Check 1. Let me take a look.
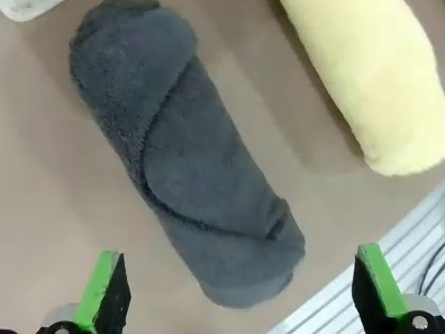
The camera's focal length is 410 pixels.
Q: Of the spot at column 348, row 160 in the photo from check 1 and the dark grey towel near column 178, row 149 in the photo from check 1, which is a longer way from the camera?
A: The spot at column 348, row 160 in the photo from check 1, by depth.
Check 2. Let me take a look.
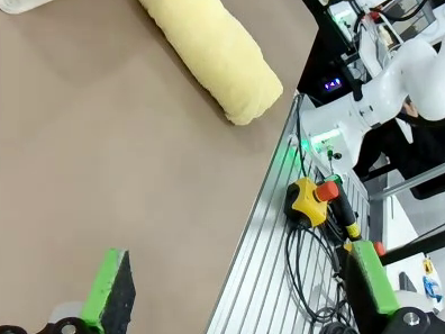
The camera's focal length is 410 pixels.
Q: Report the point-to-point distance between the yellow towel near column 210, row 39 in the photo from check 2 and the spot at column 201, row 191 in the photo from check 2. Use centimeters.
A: Around 17.3 cm, point to point.
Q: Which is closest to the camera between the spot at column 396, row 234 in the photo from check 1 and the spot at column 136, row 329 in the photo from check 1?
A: The spot at column 136, row 329 in the photo from check 1 is nearer.
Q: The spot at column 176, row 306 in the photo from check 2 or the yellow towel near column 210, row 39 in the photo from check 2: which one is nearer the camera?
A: The spot at column 176, row 306 in the photo from check 2 is nearer the lens.
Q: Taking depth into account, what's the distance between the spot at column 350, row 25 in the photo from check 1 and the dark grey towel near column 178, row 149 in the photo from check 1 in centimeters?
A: About 14.1 cm, straight-line.
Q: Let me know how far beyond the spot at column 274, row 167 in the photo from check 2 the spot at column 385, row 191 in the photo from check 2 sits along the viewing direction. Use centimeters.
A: Around 43.2 cm, I think.
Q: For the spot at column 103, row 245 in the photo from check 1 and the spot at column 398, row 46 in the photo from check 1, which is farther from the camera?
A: The spot at column 103, row 245 in the photo from check 1, I'd say.
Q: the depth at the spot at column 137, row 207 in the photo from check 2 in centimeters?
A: I'd say 34.7 cm.
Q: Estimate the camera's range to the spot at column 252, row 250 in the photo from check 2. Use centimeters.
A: I'd say 68.5 cm.
